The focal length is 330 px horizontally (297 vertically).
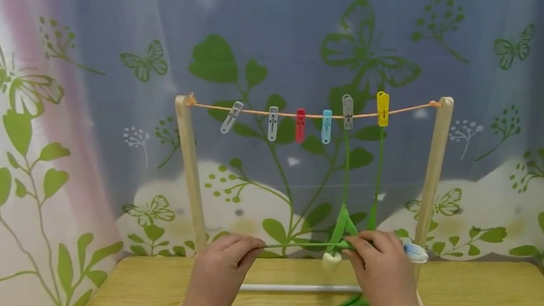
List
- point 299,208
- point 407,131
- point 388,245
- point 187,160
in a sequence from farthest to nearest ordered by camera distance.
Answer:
point 299,208 > point 407,131 > point 187,160 > point 388,245

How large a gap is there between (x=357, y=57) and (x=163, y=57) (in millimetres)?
320

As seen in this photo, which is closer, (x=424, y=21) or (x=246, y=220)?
(x=424, y=21)

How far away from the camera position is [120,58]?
592 mm

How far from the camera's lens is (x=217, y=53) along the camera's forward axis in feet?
1.799

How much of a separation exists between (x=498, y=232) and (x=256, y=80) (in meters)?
0.627

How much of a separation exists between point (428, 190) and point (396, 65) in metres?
0.235

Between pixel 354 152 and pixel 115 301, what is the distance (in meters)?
0.594

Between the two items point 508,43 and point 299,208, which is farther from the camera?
point 299,208

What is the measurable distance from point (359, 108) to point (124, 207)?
555mm

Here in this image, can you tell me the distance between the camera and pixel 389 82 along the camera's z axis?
0.534m

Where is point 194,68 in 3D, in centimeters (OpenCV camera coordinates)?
(-12.7, -15.7, 56.6)

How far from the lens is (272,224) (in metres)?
0.718

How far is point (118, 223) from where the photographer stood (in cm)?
76.7

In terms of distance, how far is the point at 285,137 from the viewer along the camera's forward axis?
61.2 centimetres

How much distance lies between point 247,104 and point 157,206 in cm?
33.1

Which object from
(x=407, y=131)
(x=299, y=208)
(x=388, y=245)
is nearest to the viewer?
(x=388, y=245)

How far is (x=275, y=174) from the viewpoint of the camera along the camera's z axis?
2.129 feet

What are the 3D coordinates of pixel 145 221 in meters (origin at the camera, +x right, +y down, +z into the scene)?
(-0.281, 0.170, 0.750)

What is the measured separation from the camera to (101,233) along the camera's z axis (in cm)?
74.2

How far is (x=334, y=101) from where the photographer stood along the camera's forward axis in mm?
554

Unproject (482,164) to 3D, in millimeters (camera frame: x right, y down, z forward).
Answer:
(401, 23, 585)
